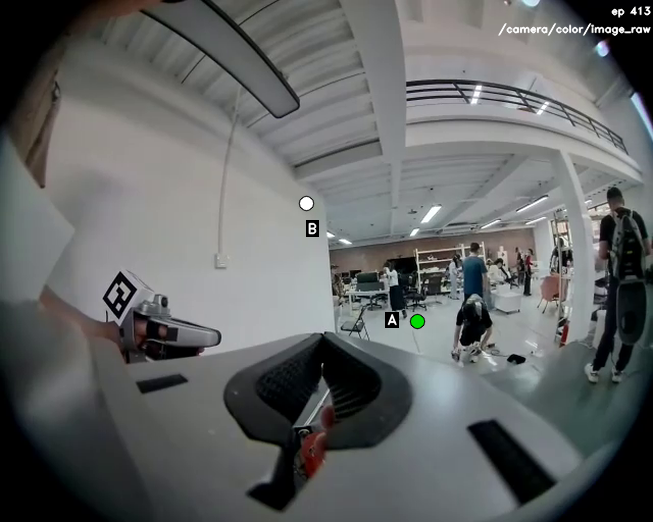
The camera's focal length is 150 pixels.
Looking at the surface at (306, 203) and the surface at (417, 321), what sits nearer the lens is the surface at (306, 203).
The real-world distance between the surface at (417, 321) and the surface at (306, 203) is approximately 12 feet.
